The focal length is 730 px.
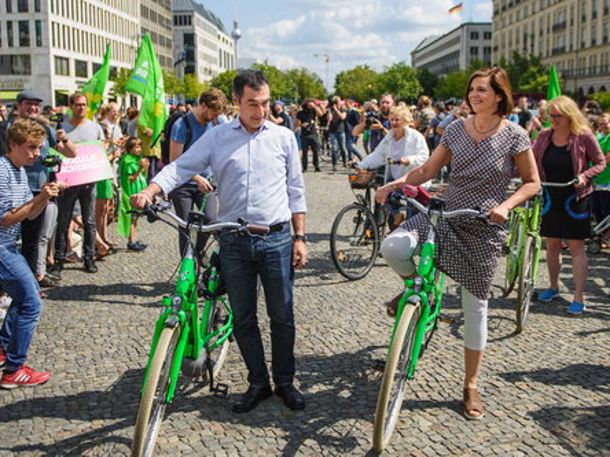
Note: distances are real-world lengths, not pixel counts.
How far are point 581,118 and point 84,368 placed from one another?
469 centimetres

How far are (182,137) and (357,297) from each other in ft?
7.98

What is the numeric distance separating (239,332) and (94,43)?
268 ft

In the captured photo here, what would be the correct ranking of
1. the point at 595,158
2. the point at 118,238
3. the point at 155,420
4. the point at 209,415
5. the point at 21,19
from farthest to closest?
the point at 21,19
the point at 118,238
the point at 595,158
the point at 209,415
the point at 155,420

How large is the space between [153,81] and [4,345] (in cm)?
594

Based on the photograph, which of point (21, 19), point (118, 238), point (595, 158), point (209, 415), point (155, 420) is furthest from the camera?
point (21, 19)

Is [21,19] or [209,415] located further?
[21,19]

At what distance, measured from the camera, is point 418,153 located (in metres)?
8.26

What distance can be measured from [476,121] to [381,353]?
6.90 feet

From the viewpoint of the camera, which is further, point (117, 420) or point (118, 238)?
point (118, 238)

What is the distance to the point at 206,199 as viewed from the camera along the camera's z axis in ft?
23.2

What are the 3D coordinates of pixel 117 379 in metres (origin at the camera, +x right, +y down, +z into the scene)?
(-1.31, 1.06, 5.17)

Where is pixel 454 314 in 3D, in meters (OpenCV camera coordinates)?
(1.39, 0.81, 6.80)

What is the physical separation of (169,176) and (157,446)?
5.13ft

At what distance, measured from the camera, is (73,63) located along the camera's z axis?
75.3 metres

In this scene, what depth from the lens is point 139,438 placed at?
3.57 metres

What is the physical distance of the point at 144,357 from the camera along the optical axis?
566cm

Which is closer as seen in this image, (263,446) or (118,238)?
(263,446)

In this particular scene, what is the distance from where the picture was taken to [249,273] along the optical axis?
453cm

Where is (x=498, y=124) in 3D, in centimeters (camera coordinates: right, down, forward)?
(117, -63, 439)

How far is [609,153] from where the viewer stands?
8.70 m

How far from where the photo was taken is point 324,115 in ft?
77.5

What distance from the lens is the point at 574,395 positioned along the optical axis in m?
4.80
